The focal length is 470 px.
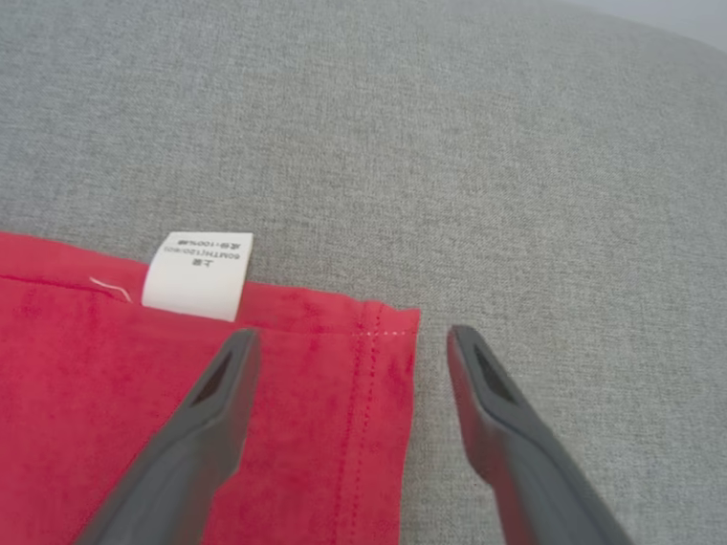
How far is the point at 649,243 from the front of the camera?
0.20 metres

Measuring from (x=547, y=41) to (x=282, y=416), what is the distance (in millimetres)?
233

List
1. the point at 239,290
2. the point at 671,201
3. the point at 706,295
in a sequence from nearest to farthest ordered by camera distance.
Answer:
the point at 239,290 < the point at 706,295 < the point at 671,201

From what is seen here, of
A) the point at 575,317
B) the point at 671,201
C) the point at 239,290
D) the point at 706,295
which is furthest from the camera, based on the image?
the point at 671,201

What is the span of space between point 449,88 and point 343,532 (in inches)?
7.23

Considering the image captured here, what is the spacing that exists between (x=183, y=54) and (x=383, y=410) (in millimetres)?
159

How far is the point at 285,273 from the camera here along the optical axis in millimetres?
157

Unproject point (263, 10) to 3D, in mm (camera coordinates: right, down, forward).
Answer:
(-44, -114, 218)

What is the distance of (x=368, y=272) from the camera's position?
0.16 metres

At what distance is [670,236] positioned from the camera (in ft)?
0.67

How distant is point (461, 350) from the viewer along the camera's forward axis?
9.8 centimetres

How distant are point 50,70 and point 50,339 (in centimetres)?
10.5

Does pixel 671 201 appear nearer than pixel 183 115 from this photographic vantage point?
No

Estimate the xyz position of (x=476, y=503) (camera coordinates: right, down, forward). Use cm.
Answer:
(3.5, 7.1, 13.6)

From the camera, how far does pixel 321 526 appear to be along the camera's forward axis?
123mm

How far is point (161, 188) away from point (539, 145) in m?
0.16

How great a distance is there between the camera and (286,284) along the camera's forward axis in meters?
0.15

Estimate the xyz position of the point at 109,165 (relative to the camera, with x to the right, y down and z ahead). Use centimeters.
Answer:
(-8.6, -3.6, 16.3)

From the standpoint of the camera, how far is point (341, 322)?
0.16 metres

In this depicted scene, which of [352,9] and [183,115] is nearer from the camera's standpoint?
[183,115]

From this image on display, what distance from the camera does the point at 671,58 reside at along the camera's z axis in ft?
0.91

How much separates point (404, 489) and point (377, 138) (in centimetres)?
13.2
